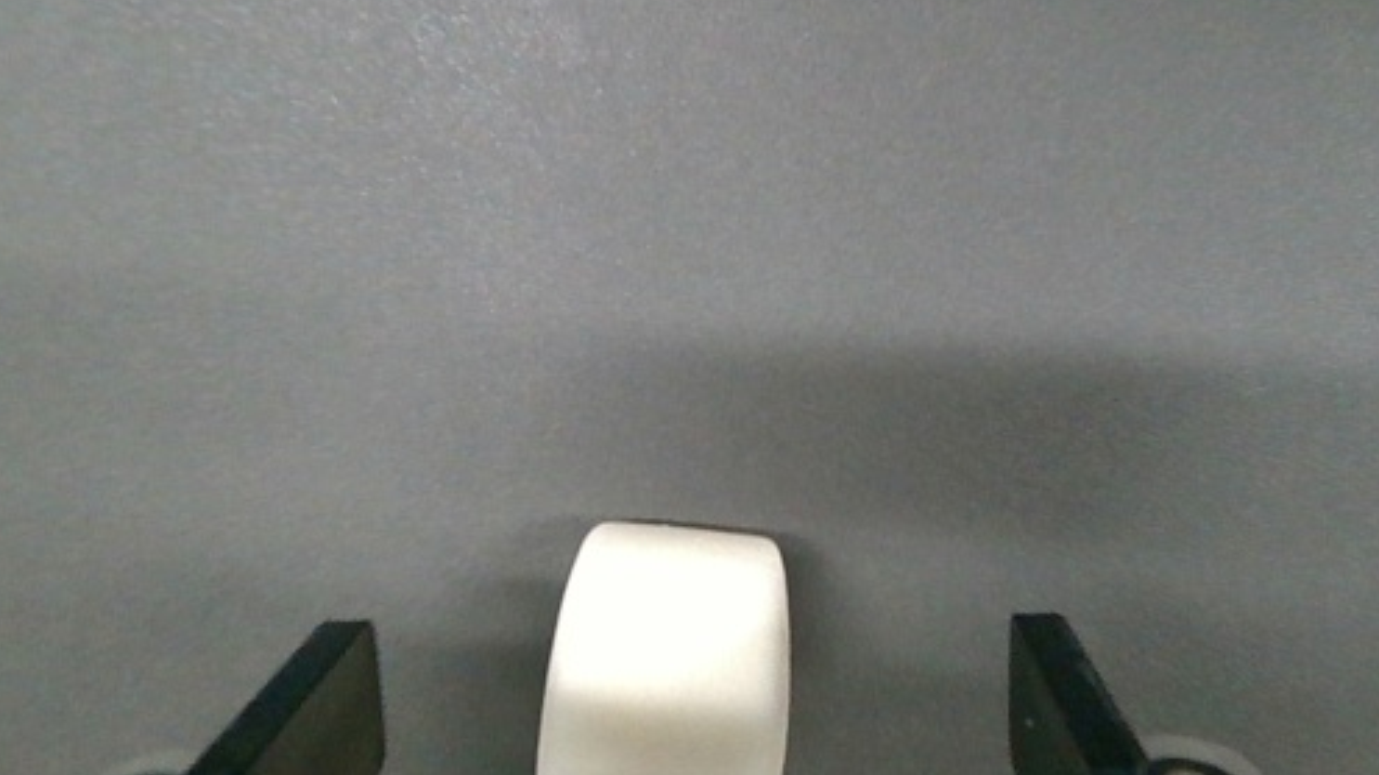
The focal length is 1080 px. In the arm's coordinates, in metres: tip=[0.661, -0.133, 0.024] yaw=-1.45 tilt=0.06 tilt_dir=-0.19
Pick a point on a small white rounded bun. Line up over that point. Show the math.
Small white rounded bun: pixel (667, 754)
Going straight down, the gripper lands at: (699, 682)
Error right in the image ≈ -0.004 m
Error up in the image ≈ -0.010 m
Image right, in the arm's axes = (cos(yaw), sin(yaw)) = (cos(-1.45), sin(-1.45)) = (0.121, -0.993)
Image up, in the arm's axes = (-sin(yaw), cos(yaw)) = (0.993, 0.121)
Move = error right × image right + error up × image up = -0.004 × (0.121, -0.993) + (-0.010) × (0.993, 0.121) = (-0.010, 0.003) m
New position = tip + move = (0.661, -0.133) + (-0.010, 0.003) = (0.651, -0.130) m
Length of the move = √((-0.010)² + 0.003²) = 0.010 m
Lined up before moving (within 0.02 m)? 0.010 < 0.02, so yes
